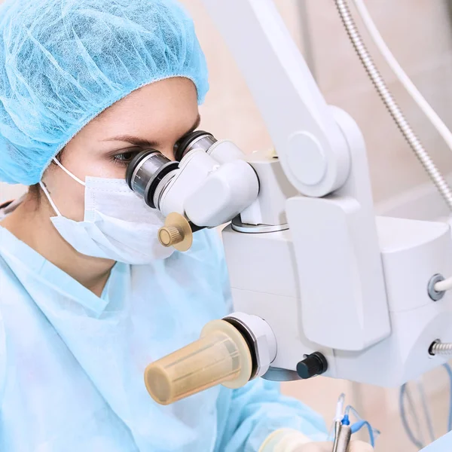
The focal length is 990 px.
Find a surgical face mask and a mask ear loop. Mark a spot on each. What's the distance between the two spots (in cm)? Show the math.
Surgical face mask: at (112, 224), depth ~ 110.4 cm
Mask ear loop: at (50, 199), depth ~ 112.9 cm
Difference across the image ~ 7.9 cm
Depth difference = 112.9 - 110.4 = 2.5 cm
Total distance = sqrt(difference across the image**2 + depth difference**2) = sqrt(7.9**2 + 2.5**2) = 8.3 cm
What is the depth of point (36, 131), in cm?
107.9
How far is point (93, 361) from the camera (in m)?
1.152
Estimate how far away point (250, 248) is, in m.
0.887
